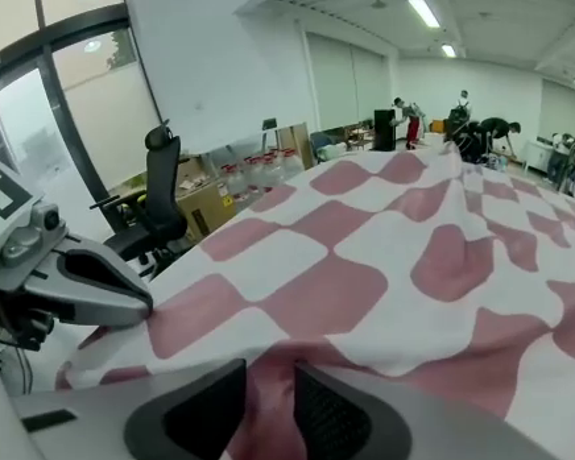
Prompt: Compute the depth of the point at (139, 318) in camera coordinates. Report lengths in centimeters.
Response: I'd say 12.8 centimeters.

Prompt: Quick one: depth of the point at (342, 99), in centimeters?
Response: Approximately 386.6 centimeters.

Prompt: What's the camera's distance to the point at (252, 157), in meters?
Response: It's 2.182 meters away.

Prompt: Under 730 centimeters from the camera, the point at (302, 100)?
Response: yes

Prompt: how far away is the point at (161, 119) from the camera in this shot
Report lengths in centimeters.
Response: Looks like 186.6 centimeters.

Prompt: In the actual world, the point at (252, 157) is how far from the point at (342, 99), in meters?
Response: About 2.987 meters apart.

